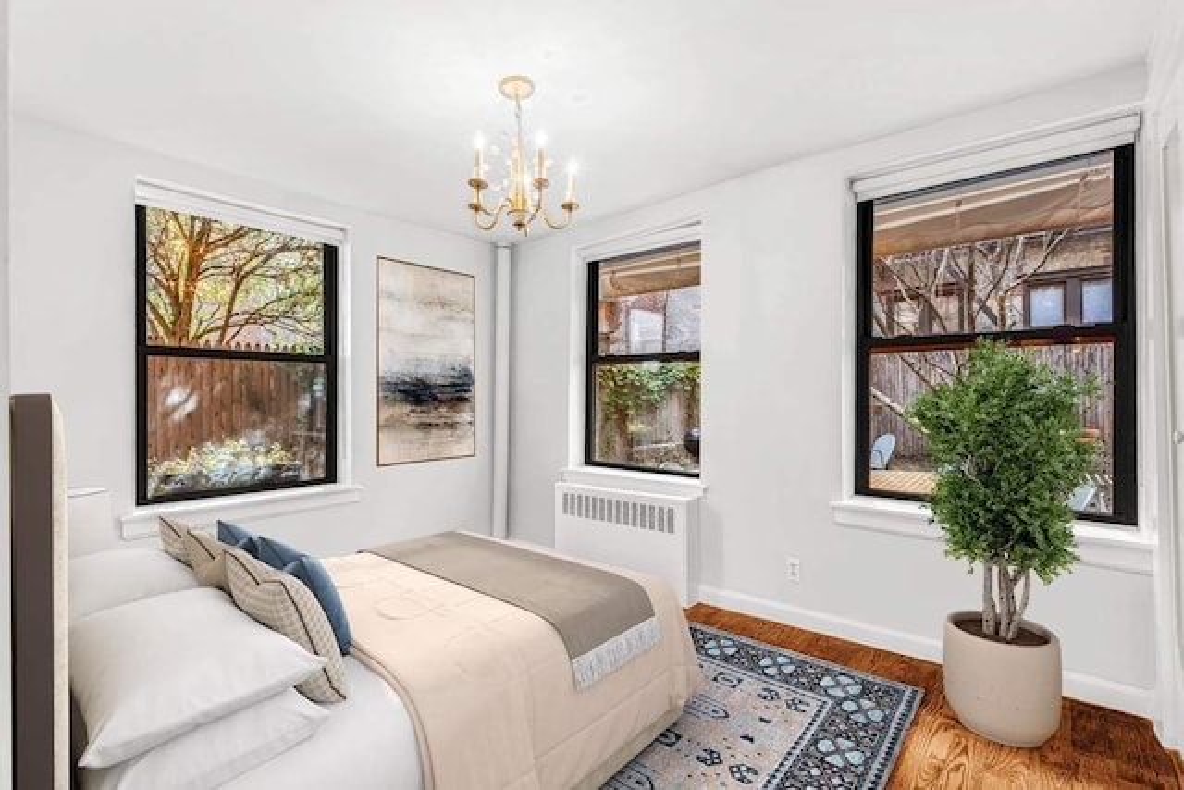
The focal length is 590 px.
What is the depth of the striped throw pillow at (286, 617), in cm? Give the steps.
Endpoints: (229, 548), (342, 700)
True size ≈ 45.1 cm
Size in the image = √((342 − 229)² + (700 − 548)²) = 189 px
Depth = focal length × true size / size in the image = 590 × 45.1 / 189 = 140.8 cm
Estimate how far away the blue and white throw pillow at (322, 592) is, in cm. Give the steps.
Endpoints: (257, 536), (352, 646)
True size ≈ 39.2 cm
Size in the image = √((352 − 257)² + (646 − 536)²) = 145 px
Depth = focal length × true size / size in the image = 590 × 39.2 / 145 = 159.5 cm
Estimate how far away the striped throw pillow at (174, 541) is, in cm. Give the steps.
Endpoints: (159, 516), (191, 566)
True size ≈ 20.9 cm
Size in the image = √((191 − 159)² + (566 − 516)²) = 59 px
Depth = focal length × true size / size in the image = 590 × 20.9 / 59 = 209.0 cm
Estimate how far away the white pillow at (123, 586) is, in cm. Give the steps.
Endpoints: (69, 606), (192, 572)
True size ≈ 37.4 cm
Size in the image = √((192 − 69)² + (606 − 572)²) = 128 px
Depth = focal length × true size / size in the image = 590 × 37.4 / 128 = 172.4 cm
